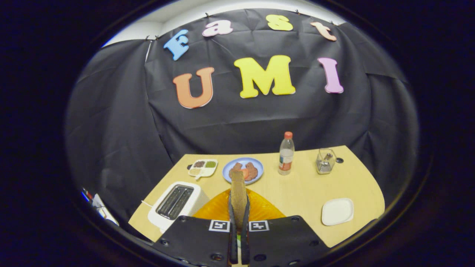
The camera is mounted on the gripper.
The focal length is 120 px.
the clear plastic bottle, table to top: 9.0in
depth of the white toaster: 10.4in
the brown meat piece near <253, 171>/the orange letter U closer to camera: the brown meat piece
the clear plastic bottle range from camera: 17.9in
